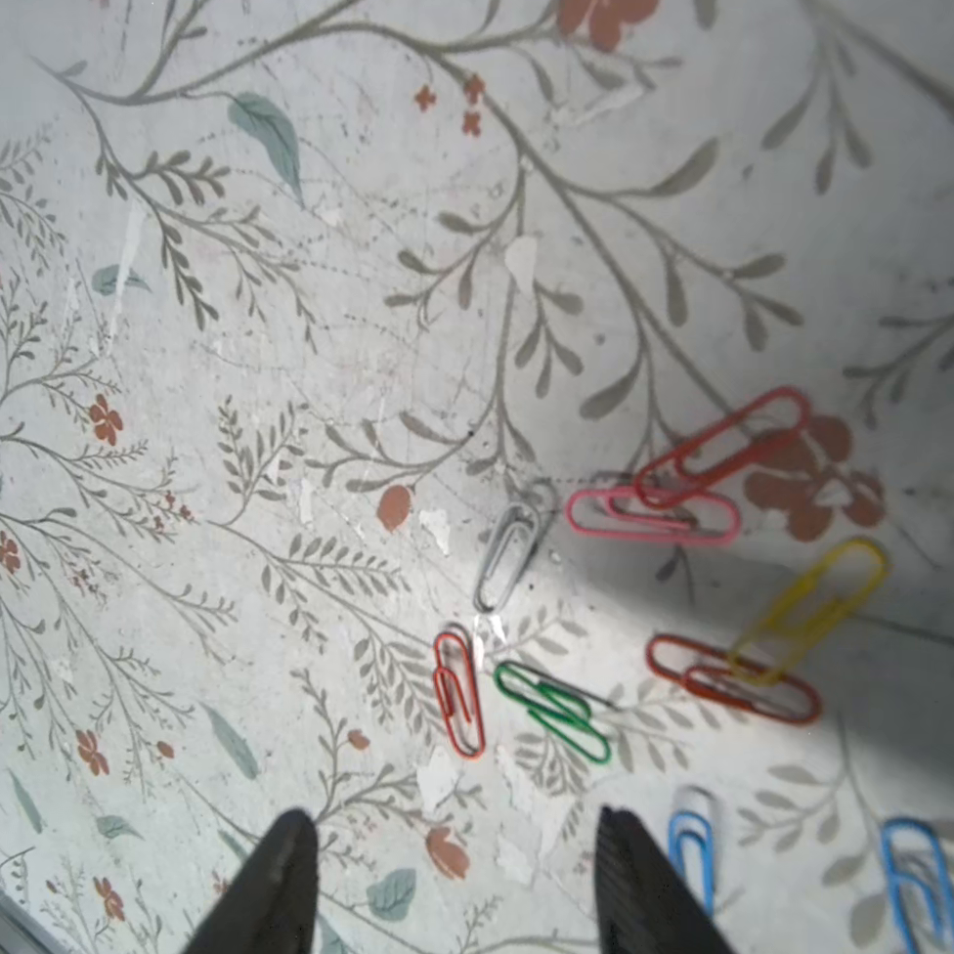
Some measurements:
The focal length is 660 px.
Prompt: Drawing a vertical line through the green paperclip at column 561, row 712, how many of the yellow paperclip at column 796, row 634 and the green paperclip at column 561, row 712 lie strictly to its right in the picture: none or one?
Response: One.

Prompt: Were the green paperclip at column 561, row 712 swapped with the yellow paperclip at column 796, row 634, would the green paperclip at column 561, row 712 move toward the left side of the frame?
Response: No.

